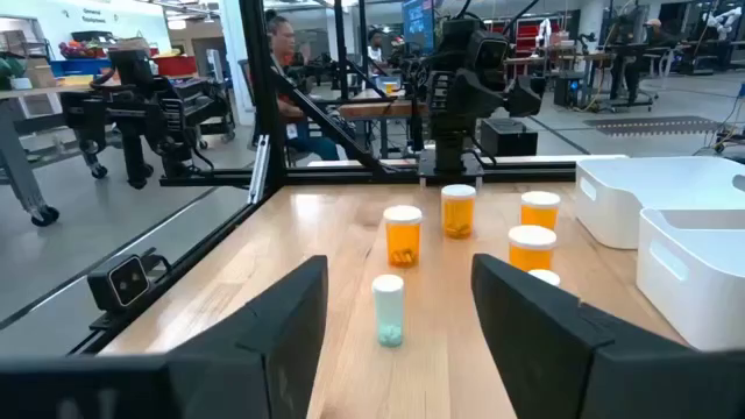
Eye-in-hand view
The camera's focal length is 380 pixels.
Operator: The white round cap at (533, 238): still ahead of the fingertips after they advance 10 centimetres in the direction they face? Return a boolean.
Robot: True
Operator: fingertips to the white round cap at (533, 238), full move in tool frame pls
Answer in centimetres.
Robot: Right: 15.3 centimetres, then down: 10.6 centimetres, then forward: 25.4 centimetres
